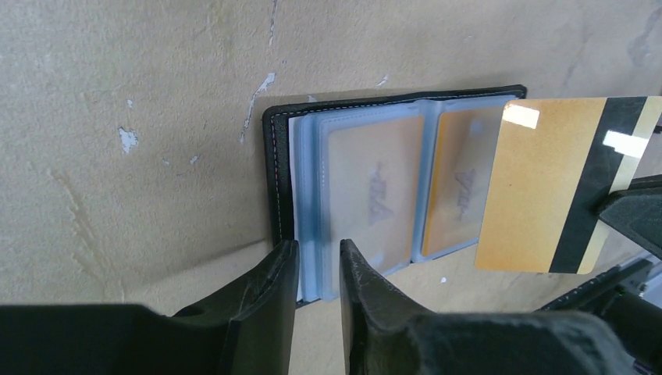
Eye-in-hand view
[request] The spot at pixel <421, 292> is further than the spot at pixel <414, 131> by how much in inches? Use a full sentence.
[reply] In this image, the spot at pixel <421, 292> is behind the spot at pixel <414, 131> by roughly 2.8in.
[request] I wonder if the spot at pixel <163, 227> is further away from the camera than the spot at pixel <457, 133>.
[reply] Nope.
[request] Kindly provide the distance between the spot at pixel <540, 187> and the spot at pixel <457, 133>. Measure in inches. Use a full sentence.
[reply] Between the spot at pixel <540, 187> and the spot at pixel <457, 133>, the distance is 2.0in.
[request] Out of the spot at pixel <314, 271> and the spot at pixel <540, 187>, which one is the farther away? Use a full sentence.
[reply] From the camera's viewpoint, the farther of the spot at pixel <314, 271> and the spot at pixel <540, 187> is the spot at pixel <314, 271>.
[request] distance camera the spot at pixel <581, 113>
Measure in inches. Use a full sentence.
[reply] Seen from the camera, the spot at pixel <581, 113> lies at a depth of 4.9in.
